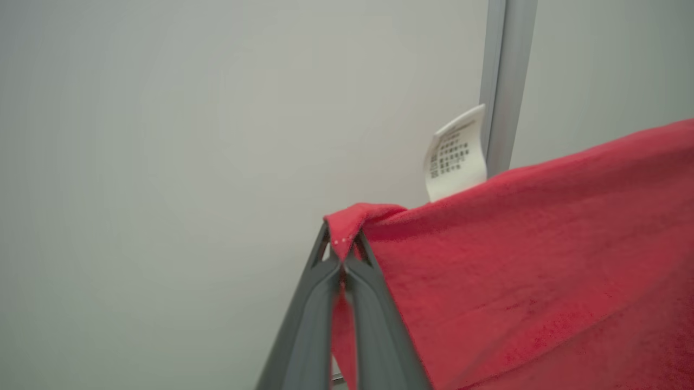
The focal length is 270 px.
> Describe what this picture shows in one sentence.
A dark gripper is holding the corner of a red cloth with a white printed tag, in front of a pale wall with a grey vertical strip.
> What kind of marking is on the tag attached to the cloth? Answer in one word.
Text
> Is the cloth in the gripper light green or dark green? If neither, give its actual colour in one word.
Red
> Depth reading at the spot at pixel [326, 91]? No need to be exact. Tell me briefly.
I'd say 30cm.
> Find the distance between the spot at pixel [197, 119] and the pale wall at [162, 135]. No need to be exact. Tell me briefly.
Approximately 4cm.
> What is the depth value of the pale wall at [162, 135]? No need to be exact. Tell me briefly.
Looks like 28cm.
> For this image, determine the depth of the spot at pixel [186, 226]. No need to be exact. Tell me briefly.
33cm from the camera.
